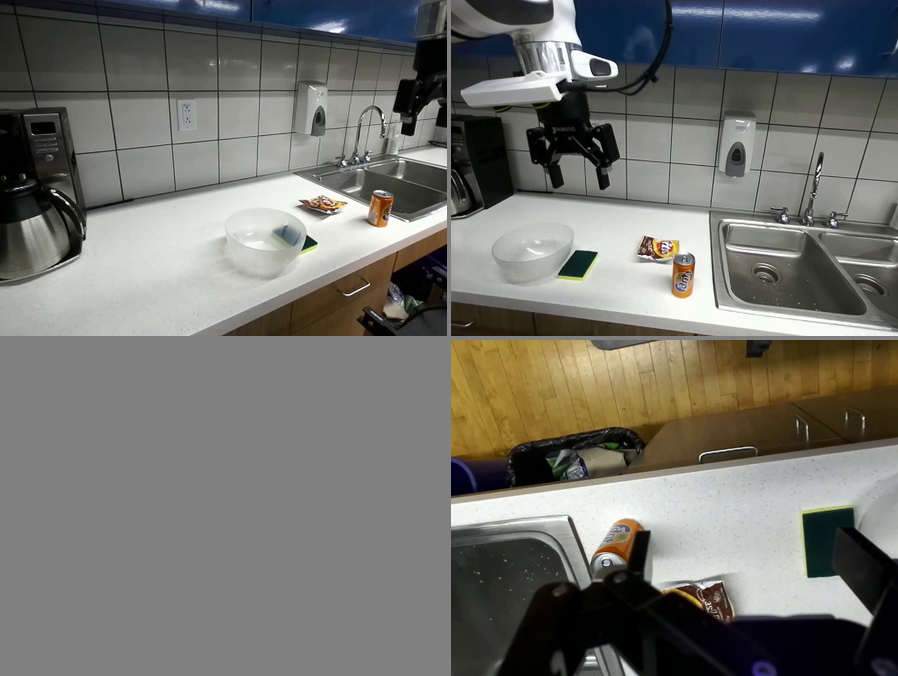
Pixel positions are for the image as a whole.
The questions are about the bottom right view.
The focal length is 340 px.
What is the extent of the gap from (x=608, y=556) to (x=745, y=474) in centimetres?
22.6

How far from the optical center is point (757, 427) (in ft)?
2.951

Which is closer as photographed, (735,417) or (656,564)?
(656,564)

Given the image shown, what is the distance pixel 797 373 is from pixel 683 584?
3.278 feet

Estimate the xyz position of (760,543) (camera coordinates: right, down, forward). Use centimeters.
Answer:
(13.5, 5.6, 53.3)

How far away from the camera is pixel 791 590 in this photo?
560 millimetres

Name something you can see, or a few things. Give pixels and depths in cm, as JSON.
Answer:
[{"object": "snack pack", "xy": [716, 597], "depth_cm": 54.7}]

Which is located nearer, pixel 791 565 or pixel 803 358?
pixel 791 565

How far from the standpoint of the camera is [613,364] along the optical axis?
1293 mm

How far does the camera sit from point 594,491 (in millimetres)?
536

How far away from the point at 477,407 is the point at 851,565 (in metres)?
1.636

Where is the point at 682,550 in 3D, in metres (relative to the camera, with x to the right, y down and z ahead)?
(0.012, 0.068, 0.557)

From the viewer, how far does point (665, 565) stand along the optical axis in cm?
57.4

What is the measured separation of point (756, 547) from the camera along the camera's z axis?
1.763ft

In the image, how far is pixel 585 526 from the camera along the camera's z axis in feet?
1.850

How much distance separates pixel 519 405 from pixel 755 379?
3.124 feet

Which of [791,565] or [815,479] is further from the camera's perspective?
[791,565]

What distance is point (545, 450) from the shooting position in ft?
3.133
